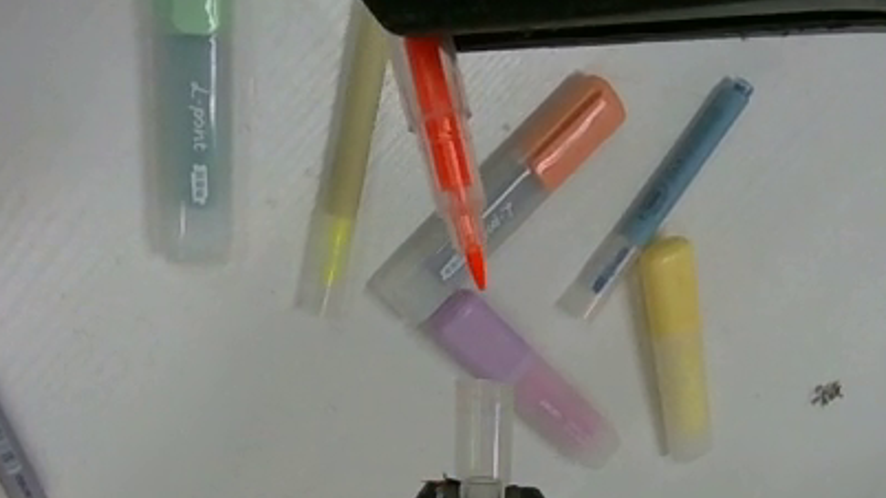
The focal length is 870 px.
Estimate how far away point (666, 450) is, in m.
0.43
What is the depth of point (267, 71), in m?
0.29
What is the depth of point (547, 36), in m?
0.12
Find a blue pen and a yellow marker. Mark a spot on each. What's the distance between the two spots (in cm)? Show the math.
Blue pen: pixel (724, 104), depth ~ 35.4 cm
Yellow marker: pixel (666, 265), depth ~ 36.4 cm
Gap across the image ~ 6.8 cm
Depth gap = 36.4 - 35.4 = 1.0 cm
Distance = sqrt(gap across the image**2 + depth gap**2) = sqrt(6.8**2 + 1.0**2) = 6.9 cm
